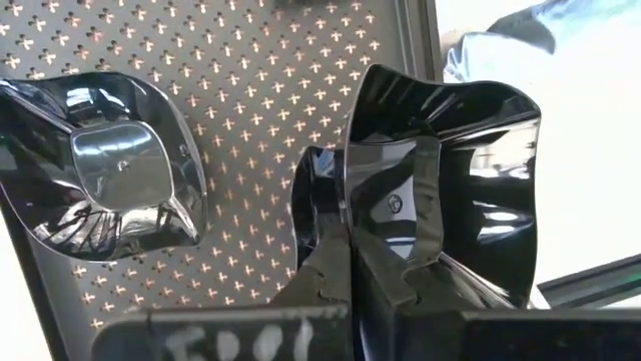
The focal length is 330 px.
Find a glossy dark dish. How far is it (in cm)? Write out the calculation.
Location: (103, 174)
Opposite edges: (103, 73), (103, 260)
Size in the image = 260 - 73 = 187 px
True size ~ 9.0 cm
Distance from the camera = focal length * true size / size in the image = 330 * 9.0 / 187 = 15.9 cm
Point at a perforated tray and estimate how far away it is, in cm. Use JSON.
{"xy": [256, 63], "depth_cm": 18.5}
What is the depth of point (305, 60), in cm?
19.1
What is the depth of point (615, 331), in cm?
3.7
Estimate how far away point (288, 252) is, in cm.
20.2
